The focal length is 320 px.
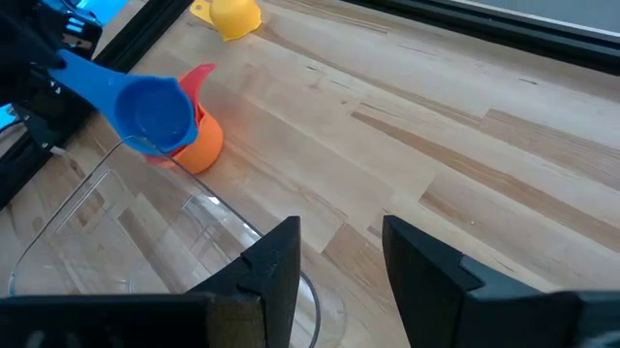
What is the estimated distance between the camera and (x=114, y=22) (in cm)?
60.7

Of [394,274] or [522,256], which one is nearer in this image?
[394,274]

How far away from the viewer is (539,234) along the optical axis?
0.241 m

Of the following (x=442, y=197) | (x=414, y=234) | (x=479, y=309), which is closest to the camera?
(x=479, y=309)

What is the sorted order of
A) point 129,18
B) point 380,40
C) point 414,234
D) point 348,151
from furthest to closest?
point 129,18 → point 380,40 → point 348,151 → point 414,234

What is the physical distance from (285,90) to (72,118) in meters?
0.367

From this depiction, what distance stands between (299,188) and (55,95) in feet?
1.426

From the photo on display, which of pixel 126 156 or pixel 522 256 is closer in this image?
pixel 522 256

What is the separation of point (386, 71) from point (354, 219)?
0.173 meters

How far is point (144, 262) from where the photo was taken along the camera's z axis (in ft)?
1.174

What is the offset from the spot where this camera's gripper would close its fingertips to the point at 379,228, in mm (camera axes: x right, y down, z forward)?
(46, 30, 176)

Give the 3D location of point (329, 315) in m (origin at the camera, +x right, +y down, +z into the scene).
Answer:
(0.011, 0.121, 0.269)

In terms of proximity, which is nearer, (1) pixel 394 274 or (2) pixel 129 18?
(1) pixel 394 274

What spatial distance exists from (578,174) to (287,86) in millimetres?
305

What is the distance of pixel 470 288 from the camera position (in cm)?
6.0

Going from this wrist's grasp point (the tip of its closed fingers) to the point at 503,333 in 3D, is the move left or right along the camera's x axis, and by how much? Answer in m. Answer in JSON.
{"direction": "right", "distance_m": 0.019}

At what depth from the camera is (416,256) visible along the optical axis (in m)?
0.079

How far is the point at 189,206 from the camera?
0.368 m

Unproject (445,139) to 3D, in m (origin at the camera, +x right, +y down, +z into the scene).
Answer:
(0.122, -0.033, 0.297)

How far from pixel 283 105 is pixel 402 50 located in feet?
0.495

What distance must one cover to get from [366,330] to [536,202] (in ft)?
0.562

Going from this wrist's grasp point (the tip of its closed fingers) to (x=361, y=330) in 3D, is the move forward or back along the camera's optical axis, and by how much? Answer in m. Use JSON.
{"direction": "forward", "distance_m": 0.148}

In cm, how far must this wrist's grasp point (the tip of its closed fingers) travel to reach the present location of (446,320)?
4.8

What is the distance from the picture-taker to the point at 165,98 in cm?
33.4

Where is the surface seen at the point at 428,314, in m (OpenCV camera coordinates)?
(0.026, 0.033, 0.073)

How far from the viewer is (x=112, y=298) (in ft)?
0.115

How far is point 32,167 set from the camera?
49.5 cm
